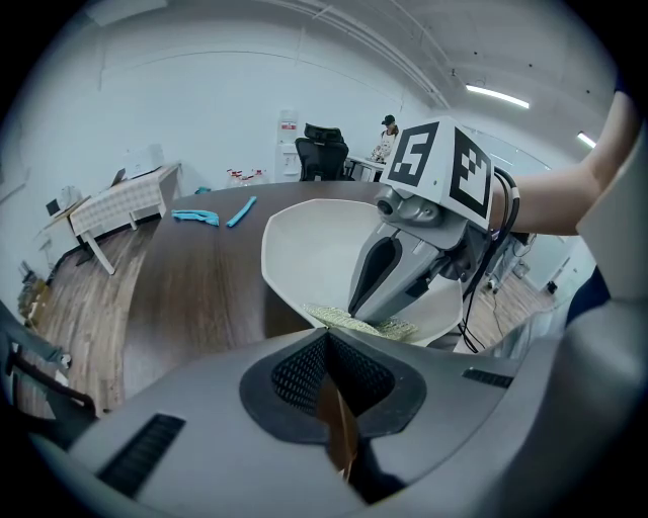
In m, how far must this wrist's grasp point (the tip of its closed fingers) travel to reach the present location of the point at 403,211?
0.110

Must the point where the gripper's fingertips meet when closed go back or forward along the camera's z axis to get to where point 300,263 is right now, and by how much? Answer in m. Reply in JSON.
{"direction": "forward", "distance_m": 0.158}

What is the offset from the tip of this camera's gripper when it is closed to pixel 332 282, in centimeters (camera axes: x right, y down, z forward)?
(0.5, -0.6, 15.2)

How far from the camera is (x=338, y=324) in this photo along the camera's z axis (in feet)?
0.427

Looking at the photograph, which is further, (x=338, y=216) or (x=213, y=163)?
(x=213, y=163)

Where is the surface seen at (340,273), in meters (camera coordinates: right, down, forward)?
(0.029, 0.034, 0.280)

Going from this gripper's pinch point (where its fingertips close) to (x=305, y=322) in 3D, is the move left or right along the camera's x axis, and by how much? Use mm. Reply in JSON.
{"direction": "left", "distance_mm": 36}

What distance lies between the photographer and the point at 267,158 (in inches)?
80.02

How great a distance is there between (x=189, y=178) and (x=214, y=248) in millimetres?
2420

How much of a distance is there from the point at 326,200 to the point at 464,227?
0.272 meters

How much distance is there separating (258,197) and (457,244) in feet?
1.875

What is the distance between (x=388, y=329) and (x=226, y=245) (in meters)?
0.337

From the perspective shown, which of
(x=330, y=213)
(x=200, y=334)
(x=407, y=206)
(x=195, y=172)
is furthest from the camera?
(x=195, y=172)

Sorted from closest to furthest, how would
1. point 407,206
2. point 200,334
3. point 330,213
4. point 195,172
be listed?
1. point 407,206
2. point 200,334
3. point 330,213
4. point 195,172

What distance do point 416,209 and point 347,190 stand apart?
0.664 metres

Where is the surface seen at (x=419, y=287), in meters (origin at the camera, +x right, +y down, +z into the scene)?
(0.083, 0.028, 0.120)

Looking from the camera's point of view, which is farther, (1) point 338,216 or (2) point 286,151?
(2) point 286,151

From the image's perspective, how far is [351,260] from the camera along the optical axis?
30.9cm

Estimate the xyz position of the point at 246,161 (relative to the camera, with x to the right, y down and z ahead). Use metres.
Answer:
(-1.156, -1.393, 1.915)

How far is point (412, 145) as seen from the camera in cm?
9.8

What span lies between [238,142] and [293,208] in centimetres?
241.3

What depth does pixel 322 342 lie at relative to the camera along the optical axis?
9.4cm

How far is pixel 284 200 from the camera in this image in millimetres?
512

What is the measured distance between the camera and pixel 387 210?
5.45 inches

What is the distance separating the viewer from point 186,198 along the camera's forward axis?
0.448 meters

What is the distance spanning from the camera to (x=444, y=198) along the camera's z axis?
72 mm

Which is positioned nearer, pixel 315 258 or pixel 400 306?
pixel 400 306
